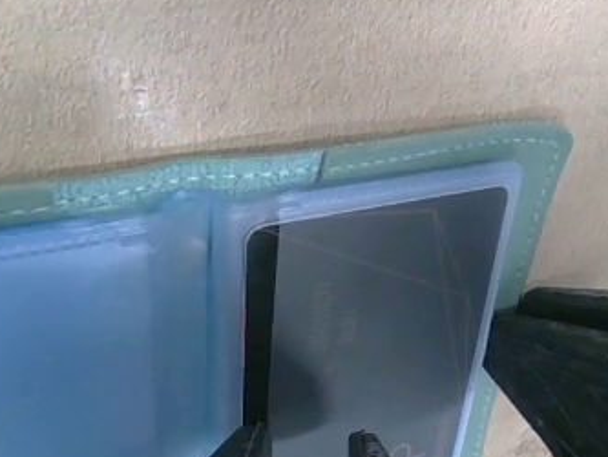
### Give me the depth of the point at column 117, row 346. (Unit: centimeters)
Roughly 13.3 centimeters from the viewpoint.

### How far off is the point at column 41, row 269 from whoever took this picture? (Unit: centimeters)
The depth is 12.1 centimeters.

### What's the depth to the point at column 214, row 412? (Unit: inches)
That's 5.9 inches.

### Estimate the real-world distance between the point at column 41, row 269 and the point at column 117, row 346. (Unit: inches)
approx 0.8 inches

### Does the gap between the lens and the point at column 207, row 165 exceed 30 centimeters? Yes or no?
no

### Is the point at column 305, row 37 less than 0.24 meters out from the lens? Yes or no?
yes

